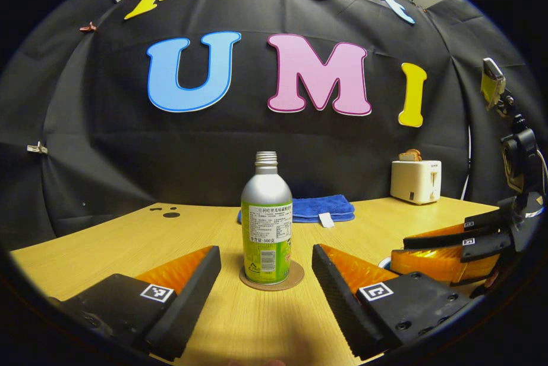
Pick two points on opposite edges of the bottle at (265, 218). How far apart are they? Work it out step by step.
Actual size ≈ 6.2 cm
Edges: (241, 218), (292, 218)
Size in pixels = 292 - 241 = 51 px
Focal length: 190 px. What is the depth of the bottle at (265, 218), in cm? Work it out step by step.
Distance from the camera = focal length * actual size / size in pixels = 190 * 6.2 / 51 = 23.1 cm
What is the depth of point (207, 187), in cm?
57.6
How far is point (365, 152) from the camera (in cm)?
60.5
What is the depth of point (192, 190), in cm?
57.4
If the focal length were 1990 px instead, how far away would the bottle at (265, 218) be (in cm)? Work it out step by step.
Distance from the camera = focal length * actual size / size in pixels = 1990 * 6.2 / 51 = 241.9 cm
